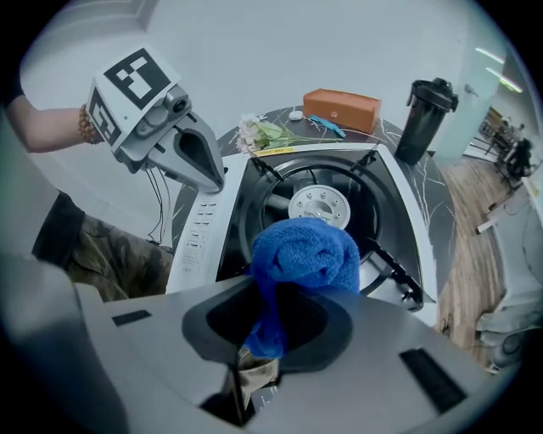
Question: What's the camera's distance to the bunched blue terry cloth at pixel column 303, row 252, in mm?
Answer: 81

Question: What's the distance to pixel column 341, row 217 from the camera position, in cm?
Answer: 12.7

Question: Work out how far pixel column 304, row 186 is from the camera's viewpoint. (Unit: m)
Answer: 0.159

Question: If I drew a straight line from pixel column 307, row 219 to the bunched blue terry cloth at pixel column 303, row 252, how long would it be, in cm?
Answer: 2.5

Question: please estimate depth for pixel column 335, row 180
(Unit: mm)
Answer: 149

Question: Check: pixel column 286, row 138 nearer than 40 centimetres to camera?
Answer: Yes.

